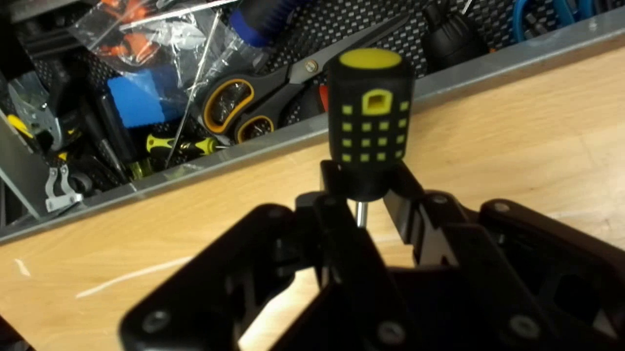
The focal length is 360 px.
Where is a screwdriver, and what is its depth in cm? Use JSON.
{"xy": [369, 73], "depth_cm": 12.5}
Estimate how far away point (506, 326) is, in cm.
6.8
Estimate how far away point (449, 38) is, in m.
0.245
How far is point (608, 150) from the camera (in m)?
0.175
